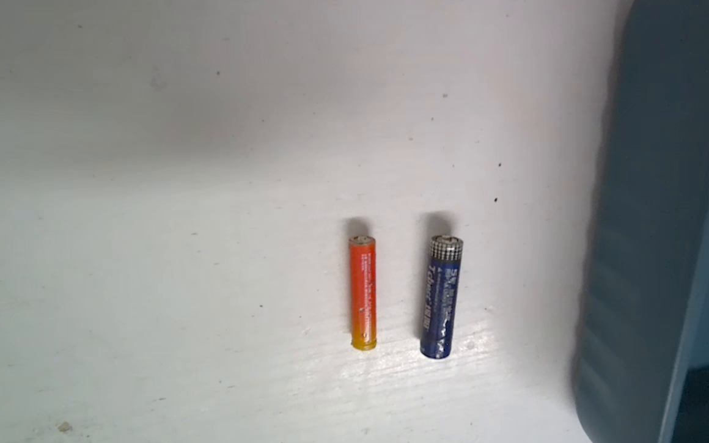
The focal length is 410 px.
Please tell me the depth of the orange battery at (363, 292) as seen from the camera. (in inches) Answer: I'd estimate 6.2 inches.
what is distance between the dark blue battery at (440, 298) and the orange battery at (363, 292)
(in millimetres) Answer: Close to 30 millimetres.
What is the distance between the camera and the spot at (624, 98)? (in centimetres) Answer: I'd estimate 14.7 centimetres.
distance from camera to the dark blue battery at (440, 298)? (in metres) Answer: That's 0.158 metres.
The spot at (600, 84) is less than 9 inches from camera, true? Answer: yes
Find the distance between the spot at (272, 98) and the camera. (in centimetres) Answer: Depth: 14.7 centimetres.
